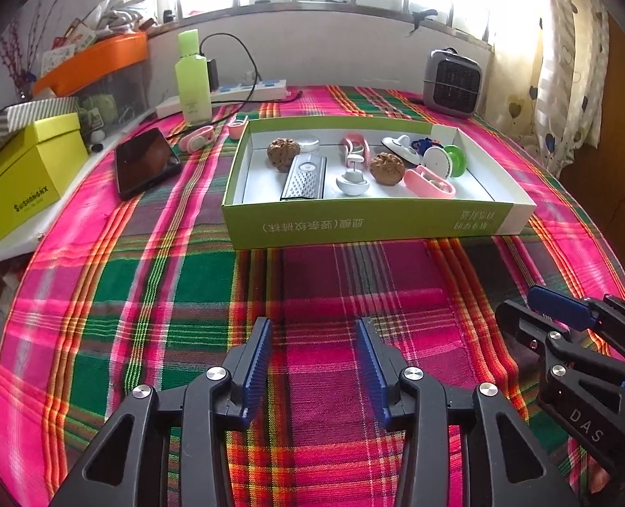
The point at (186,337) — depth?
approximately 0.12 m
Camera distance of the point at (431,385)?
approximately 0.07 m
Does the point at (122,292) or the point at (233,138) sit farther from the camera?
the point at (233,138)
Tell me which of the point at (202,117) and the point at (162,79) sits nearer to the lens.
the point at (202,117)
